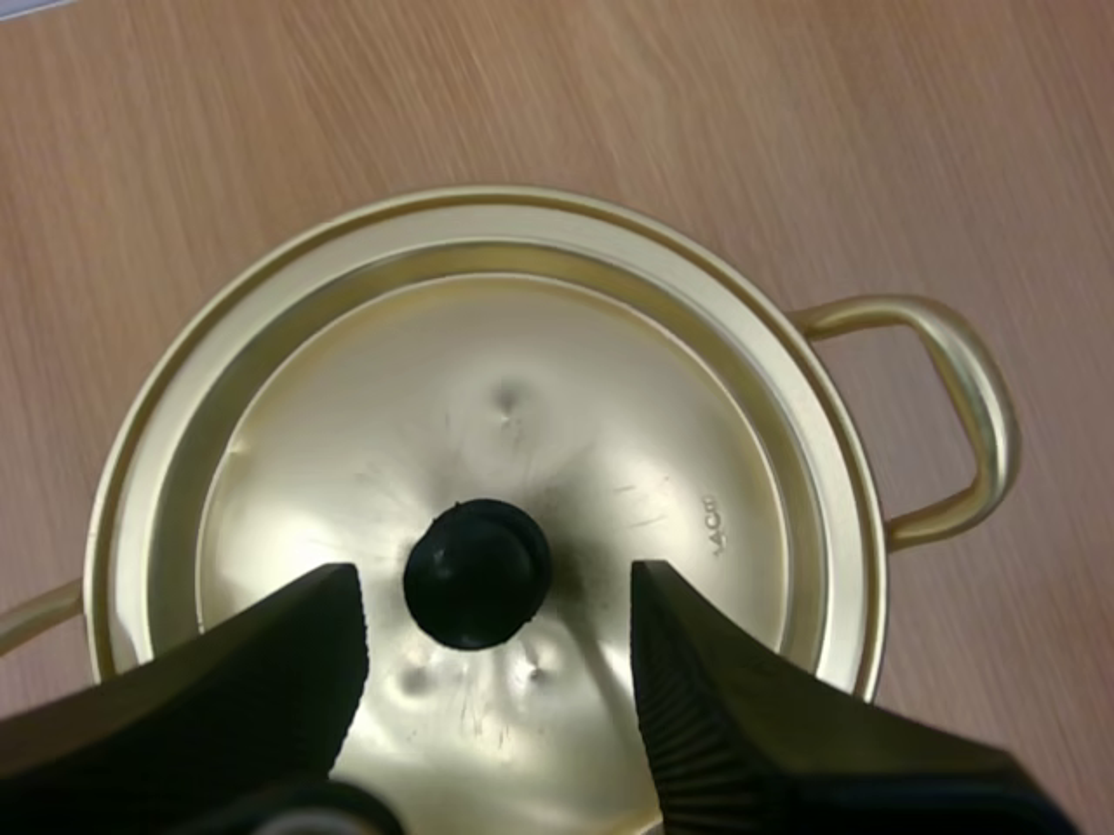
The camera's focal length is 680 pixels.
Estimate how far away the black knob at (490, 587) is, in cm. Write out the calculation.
True size ≈ 2.4 cm
Opposite edges: (430, 527), (526, 623)
Apparent size = √((526 - 430)² + (623 - 527)²) = 136 px
Depth = focal length × true size / apparent size = 680 × 2.4 / 136 = 12.0 cm
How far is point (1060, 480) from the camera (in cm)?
21.8
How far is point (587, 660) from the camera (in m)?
0.143
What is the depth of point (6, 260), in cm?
21.9
